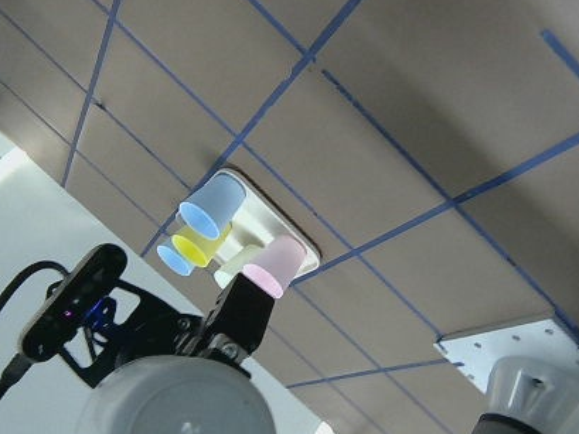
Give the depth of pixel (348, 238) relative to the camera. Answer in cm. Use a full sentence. The image puts pixel (348, 238) at a depth of 96.1 cm.
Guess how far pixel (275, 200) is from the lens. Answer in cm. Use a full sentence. Pixel (275, 200) is at a depth of 101.5 cm.
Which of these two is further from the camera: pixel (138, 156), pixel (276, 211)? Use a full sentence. Between pixel (276, 211) and pixel (138, 156), the one that lies farther from the camera is pixel (138, 156).
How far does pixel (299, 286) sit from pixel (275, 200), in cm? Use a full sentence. A straight line from pixel (275, 200) to pixel (299, 286) would be 22.3 cm long.
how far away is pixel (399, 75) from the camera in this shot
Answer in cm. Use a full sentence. From where the picture was taken, pixel (399, 75) is about 68.2 cm away.
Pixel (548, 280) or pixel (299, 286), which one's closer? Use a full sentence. Checking pixel (299, 286) against pixel (548, 280), the one with less depth is pixel (548, 280).
